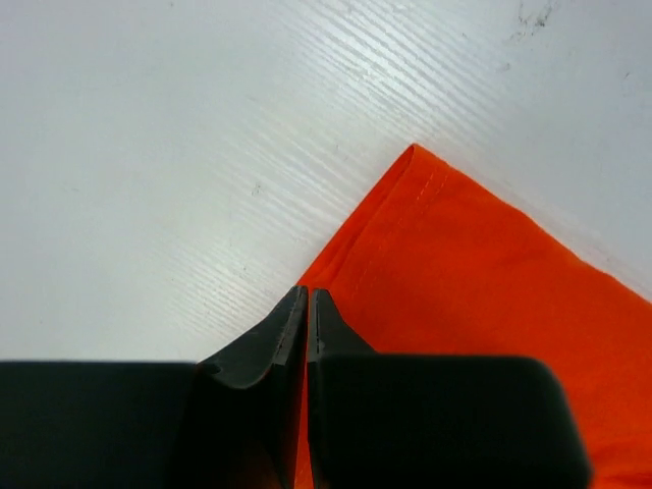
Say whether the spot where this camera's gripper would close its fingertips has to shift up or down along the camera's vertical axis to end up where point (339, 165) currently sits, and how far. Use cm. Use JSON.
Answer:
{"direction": "up", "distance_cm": 5.7}

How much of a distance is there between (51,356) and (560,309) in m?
0.268

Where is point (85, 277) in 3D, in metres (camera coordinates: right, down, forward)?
(-0.127, 0.014, 0.212)

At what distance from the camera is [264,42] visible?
181 mm

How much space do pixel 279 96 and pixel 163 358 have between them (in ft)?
0.487

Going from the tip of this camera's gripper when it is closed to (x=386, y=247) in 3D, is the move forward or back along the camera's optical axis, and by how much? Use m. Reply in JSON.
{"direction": "forward", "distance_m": 0.033}

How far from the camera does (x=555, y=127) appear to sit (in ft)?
0.561

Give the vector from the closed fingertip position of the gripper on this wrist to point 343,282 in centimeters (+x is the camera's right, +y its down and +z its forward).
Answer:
(1.6, -0.2, 3.8)

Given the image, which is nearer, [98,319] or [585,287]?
[585,287]

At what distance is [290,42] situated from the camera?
179 millimetres

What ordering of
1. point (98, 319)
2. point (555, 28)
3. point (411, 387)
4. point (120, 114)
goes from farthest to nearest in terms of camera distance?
point (98, 319), point (120, 114), point (555, 28), point (411, 387)

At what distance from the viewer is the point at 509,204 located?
0.179 meters

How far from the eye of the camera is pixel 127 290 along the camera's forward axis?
0.210 metres

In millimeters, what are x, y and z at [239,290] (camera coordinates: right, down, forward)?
(-42, 20, 202)

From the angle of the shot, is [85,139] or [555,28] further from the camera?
[85,139]

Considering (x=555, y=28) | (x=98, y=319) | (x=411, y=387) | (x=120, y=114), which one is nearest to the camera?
(x=411, y=387)

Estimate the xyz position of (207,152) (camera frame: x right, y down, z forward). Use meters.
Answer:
(-0.056, -0.048, 0.193)

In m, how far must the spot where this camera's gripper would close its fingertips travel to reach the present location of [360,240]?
0.047

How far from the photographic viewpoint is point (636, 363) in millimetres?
179

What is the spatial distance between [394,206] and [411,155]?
2.4 cm

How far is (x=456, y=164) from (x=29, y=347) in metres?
0.251

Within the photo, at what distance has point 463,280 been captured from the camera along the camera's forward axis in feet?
0.594

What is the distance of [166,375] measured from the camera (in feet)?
0.111

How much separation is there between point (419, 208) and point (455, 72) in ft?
0.200

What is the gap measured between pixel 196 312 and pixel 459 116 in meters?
0.159

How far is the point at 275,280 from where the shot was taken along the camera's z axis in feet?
0.652

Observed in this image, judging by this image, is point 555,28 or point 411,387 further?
point 555,28
